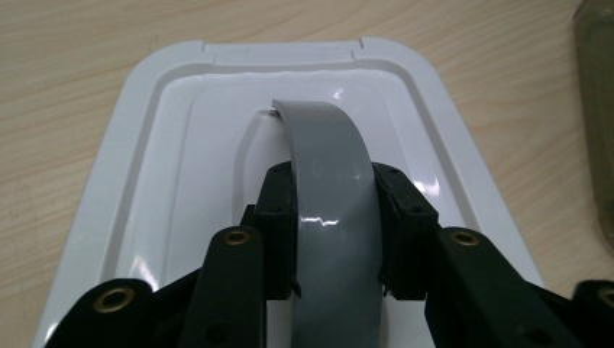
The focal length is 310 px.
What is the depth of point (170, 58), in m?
0.17
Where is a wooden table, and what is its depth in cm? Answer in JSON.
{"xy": [71, 58], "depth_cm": 18.4}
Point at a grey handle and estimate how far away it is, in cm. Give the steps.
Position in the image: (329, 196)
Edges: (298, 226), (380, 220)
Span in the image = √((380 − 298)² + (226 − 220)²) = 82 px
Physical span ≈ 2.3 cm
Distance = focal length × physical span ÷ span in the image = 310 × 2.3 ÷ 82 = 8.7 cm
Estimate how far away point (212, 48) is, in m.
0.18
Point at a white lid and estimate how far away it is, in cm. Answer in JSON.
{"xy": [180, 145], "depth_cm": 15.8}
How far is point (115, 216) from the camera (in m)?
0.13
